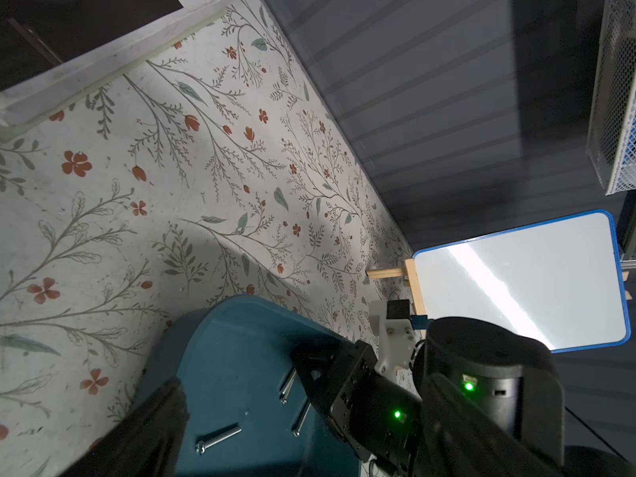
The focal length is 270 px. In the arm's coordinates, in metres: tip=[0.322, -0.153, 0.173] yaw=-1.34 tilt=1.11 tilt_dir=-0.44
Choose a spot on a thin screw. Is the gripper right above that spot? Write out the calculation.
Thin screw: pixel (202, 444)
Spot straight below the gripper: (127, 360)
Offset right in the image: about 0.062 m
Offset up in the image: about -0.062 m
Image right, in the arm's axes = (cos(yaw), sin(yaw)) = (cos(-1.34), sin(-1.34)) = (0.229, -0.973)
Image up, in the arm's axes = (-sin(yaw), cos(yaw)) = (0.973, 0.229)
Move = offset right * image right + offset up * image up = 0.062 * (0.229, -0.973) + (-0.062) * (0.973, 0.229) = (-0.046, -0.075) m
Goal = tip + move = (0.322, -0.153) + (-0.046, -0.075) = (0.276, -0.228) m
Distance to move = sqrt((-0.046)^2 + (-0.075)^2) = 0.088 m
Lined up (within 0.02 m)? 0.088 >= 0.02, so no
